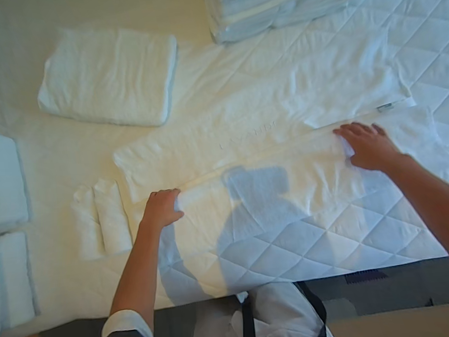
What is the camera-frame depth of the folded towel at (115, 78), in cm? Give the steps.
Edge pixels: (42, 78), (173, 78)
Actual size parallel to the image plane ≈ 38.8 cm
Size in pixels = 173 − 42 = 131 px
Focal length ≈ 220 px
Distance = focal length × actual size / size in pixels = 220 × 38.8 / 131 = 65.2 cm
